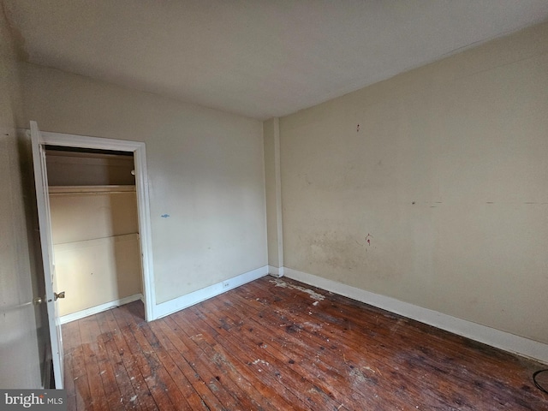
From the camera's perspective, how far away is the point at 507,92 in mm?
1922

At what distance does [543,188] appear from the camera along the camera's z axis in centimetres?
182

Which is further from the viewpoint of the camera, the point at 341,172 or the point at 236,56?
the point at 341,172

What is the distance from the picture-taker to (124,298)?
3170mm

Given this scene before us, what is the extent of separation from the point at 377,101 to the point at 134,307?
4085 millimetres

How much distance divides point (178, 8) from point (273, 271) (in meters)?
3.64

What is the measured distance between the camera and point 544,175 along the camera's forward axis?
1.82 meters

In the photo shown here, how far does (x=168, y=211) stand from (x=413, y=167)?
2927 mm

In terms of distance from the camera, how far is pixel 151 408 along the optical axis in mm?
1612

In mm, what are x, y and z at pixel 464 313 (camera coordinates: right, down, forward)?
(1875, 1066, 2230)

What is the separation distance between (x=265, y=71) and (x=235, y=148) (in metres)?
1.43

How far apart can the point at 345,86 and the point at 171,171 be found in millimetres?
2384

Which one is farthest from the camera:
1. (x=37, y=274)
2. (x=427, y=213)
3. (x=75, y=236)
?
(x=75, y=236)

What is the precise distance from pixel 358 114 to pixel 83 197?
3.66 m

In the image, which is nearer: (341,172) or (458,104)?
(458,104)

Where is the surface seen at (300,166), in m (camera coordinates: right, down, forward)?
(0.41, -0.62, 3.58)

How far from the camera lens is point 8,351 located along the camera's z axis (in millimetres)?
1029

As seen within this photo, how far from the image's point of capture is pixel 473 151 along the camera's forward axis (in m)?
2.10

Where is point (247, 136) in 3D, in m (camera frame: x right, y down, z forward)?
(-0.44, -1.13, 3.71)

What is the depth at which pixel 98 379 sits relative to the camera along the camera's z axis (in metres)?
1.88

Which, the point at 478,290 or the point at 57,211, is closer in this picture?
the point at 478,290

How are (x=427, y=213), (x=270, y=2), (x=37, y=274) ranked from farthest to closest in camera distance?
(x=427, y=213)
(x=37, y=274)
(x=270, y=2)

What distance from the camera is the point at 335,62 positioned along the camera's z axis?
2.18m
